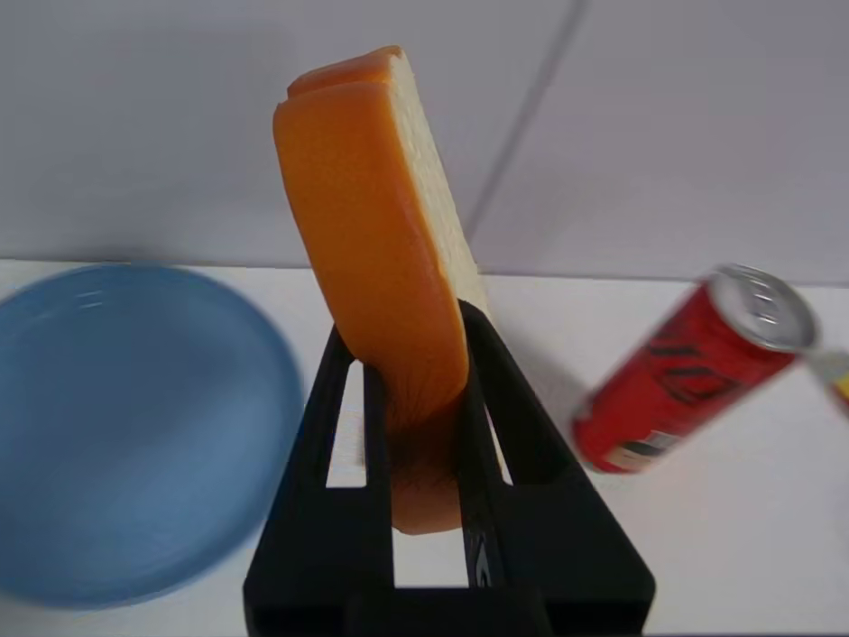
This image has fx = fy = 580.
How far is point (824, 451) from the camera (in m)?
0.421
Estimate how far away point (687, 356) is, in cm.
28.9
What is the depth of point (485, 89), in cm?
32.6
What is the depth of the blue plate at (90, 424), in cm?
32.6
